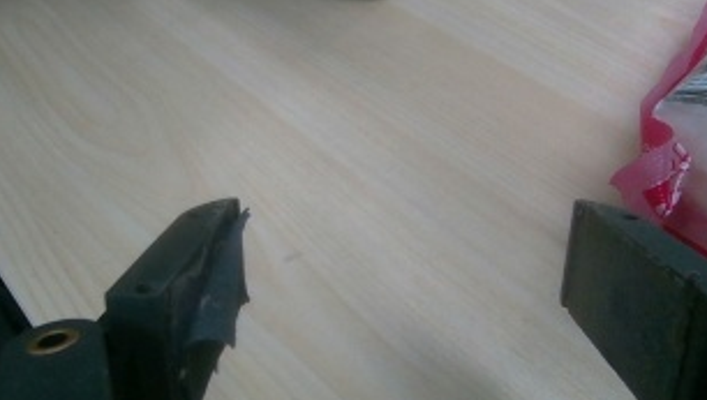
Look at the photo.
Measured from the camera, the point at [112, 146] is 201 millimetres away.
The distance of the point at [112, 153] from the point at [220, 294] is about 143 millimetres.
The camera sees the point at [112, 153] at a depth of 200 millimetres.
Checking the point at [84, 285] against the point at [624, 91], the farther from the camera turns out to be the point at [624, 91].
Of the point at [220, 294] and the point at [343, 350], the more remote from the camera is the point at [343, 350].
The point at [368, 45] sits 221 millimetres from the camera.
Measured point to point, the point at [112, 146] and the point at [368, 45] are 115 millimetres apart.
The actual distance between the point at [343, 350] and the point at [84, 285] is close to 90 millimetres.
